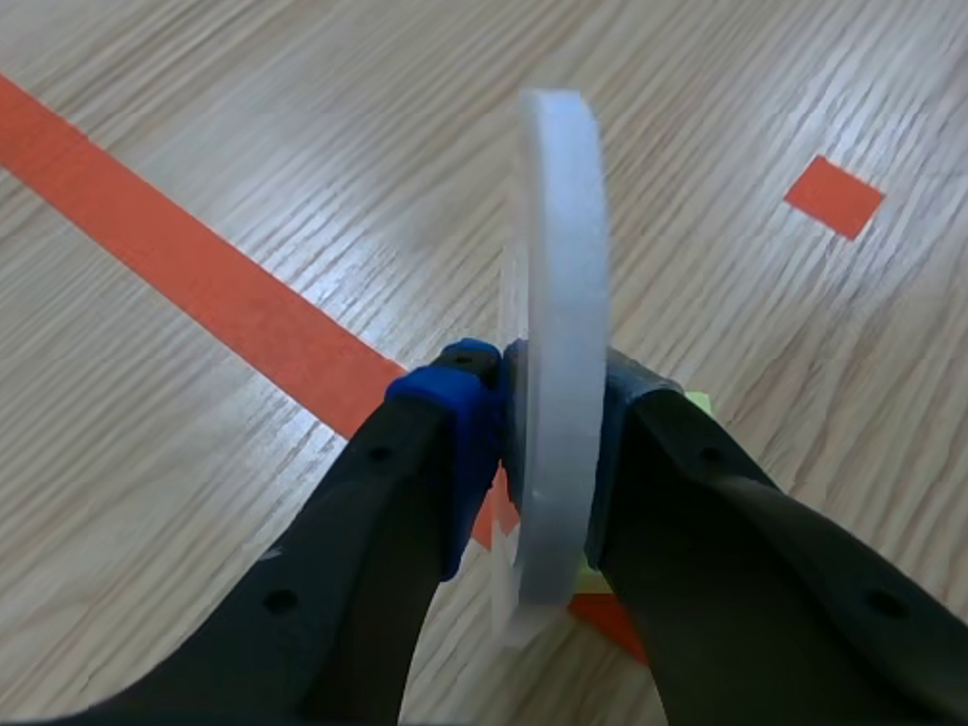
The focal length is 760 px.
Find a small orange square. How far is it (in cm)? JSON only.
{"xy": [826, 193], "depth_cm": 18.5}
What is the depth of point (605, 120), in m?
0.196
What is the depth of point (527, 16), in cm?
21.4
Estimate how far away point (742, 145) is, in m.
0.192
